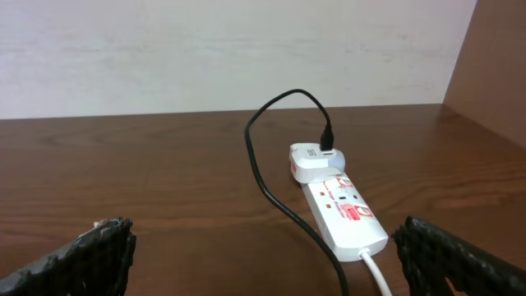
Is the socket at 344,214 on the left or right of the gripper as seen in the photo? right
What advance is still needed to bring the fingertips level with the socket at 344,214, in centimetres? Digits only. 16.8
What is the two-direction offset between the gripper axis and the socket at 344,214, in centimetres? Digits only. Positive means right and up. 9.3, -12.1
